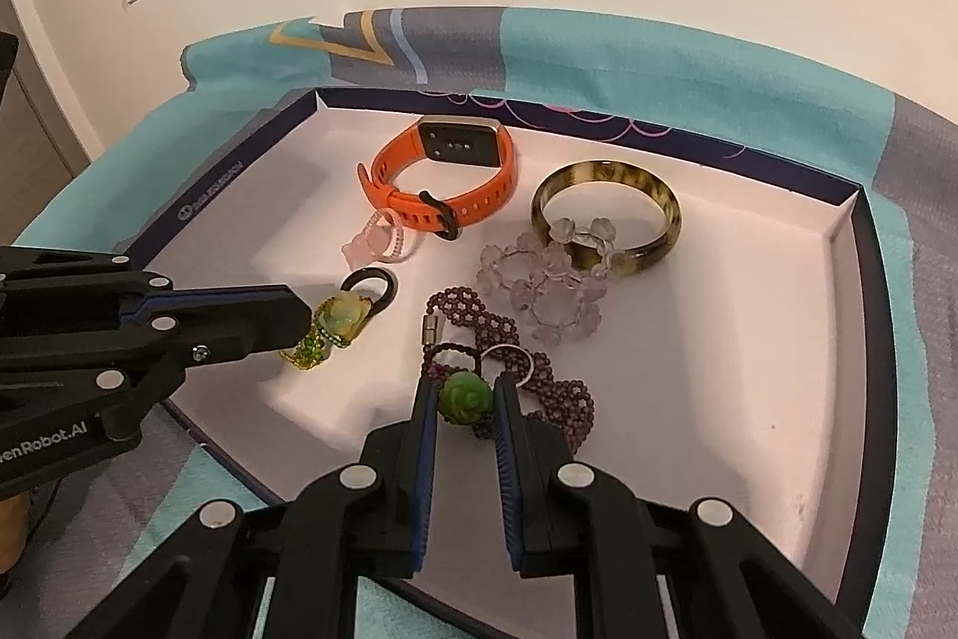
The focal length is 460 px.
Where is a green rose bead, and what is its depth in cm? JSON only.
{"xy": [465, 400], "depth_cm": 12.3}
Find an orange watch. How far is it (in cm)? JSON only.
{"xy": [477, 141], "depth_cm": 20.5}
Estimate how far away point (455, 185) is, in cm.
20.9
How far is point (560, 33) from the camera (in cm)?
24.7
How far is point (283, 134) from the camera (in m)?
0.245
